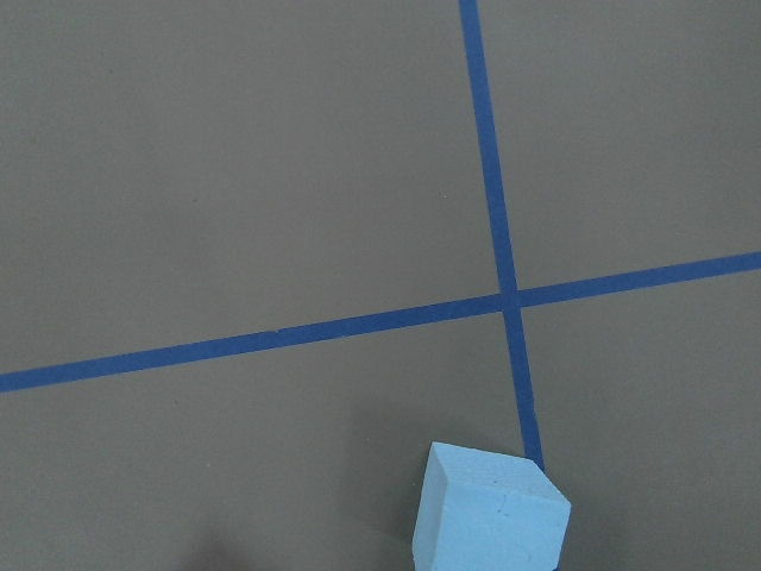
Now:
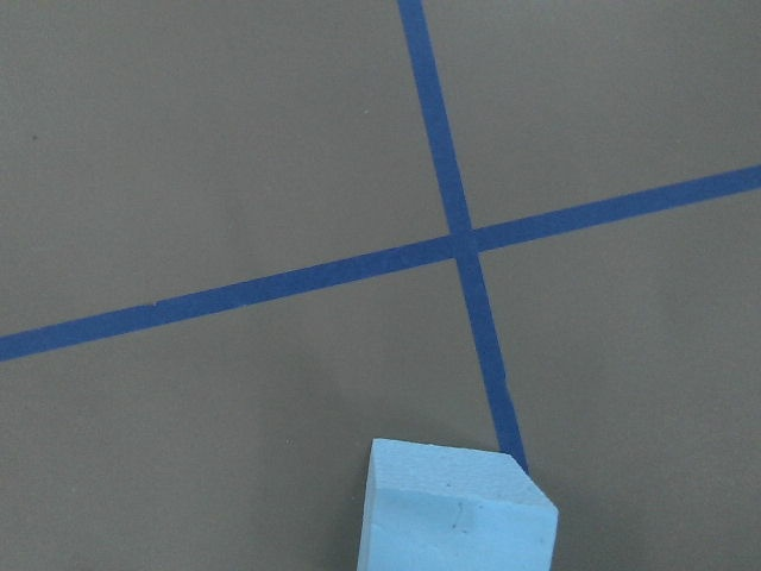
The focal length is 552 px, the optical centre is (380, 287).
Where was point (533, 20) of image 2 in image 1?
[576, 133]
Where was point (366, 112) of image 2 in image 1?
[444, 196]
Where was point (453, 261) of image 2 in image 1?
[501, 313]
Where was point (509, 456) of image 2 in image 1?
[532, 461]
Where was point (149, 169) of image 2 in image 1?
[278, 230]
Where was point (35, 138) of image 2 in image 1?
[193, 201]
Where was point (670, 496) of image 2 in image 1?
[649, 499]
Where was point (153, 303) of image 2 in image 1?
[275, 331]
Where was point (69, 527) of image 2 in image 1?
[203, 492]
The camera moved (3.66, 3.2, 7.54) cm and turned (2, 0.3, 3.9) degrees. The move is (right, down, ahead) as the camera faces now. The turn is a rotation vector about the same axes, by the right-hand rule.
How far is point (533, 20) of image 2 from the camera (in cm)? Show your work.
Same point in image 1: (576, 133)
Lens distortion: small
With the camera's turn undone = (576, 133) rotated by (-2, -0.3, -3.9) degrees = (561, 141)
Parallax in y = 141 - 20 = 121 px
Pixels from centre = 141 - 287 = -146 px
Depth = (focal length * move down - pixels from centre * move ahead) / parallax = (552 * 3.2 - (-146) * 7.54) / 121 = (1766.4 - (-1100.84)) / 121 = 2867.24 / 121 = 23.7 cm
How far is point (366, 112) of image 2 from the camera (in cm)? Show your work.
Same point in image 1: (444, 196)
Lens distortion: small
With the camera's turn undone = (444, 196) rotated by (-2, -0.3, -3.9) degrees = (435, 212)
Parallax in y = 212 - 112 = 100 px
Pixels from centre = 212 - 287 = -75 px
Depth = (focal length * move down - pixels from centre * move ahead) / parallax = (552 * 3.2 - (-75) * 7.54) / 100 = (1766.4 - (-565.5)) / 100 = 2331.9 / 100 = 23.3 cm
